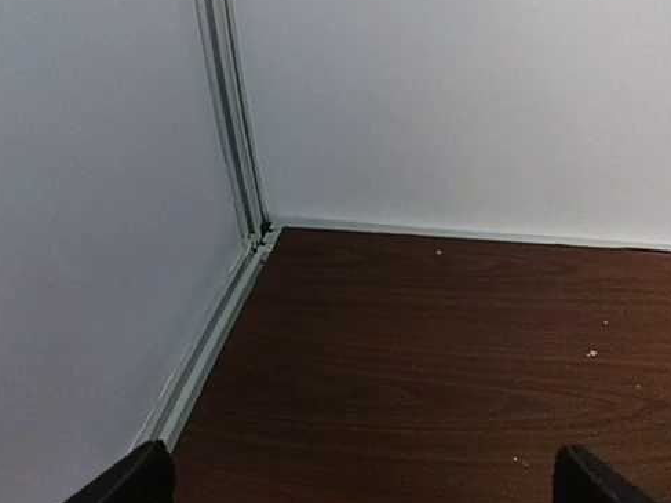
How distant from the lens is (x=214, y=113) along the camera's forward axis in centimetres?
51.1

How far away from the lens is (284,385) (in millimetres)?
402

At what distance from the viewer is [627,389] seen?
349 mm

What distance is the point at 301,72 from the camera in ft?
1.659

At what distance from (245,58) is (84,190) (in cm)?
27.5

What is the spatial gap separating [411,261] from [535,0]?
31.9cm

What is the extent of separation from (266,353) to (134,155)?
0.723ft

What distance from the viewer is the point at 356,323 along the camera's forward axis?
0.456m

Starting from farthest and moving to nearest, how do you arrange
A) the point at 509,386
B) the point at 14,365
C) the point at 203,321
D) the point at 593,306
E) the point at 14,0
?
1. the point at 203,321
2. the point at 593,306
3. the point at 509,386
4. the point at 14,365
5. the point at 14,0

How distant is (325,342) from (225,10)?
0.376 metres

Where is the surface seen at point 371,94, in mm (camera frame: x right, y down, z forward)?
(40, -178, 503)

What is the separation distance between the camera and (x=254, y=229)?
2.051ft

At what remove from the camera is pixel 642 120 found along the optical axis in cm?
43.6

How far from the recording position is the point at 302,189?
1.985 feet

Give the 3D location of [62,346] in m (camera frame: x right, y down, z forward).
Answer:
(-0.205, 0.072, 0.302)

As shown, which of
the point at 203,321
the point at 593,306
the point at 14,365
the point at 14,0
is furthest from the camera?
the point at 203,321

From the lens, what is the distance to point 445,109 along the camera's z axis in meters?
0.494

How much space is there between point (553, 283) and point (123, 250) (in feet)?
1.432

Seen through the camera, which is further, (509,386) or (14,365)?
(509,386)

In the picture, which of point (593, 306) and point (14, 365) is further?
point (593, 306)

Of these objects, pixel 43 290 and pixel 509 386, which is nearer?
pixel 43 290

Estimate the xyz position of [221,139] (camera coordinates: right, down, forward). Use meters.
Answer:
(-0.137, -0.132, 0.532)

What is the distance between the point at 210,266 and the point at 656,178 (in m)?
0.556
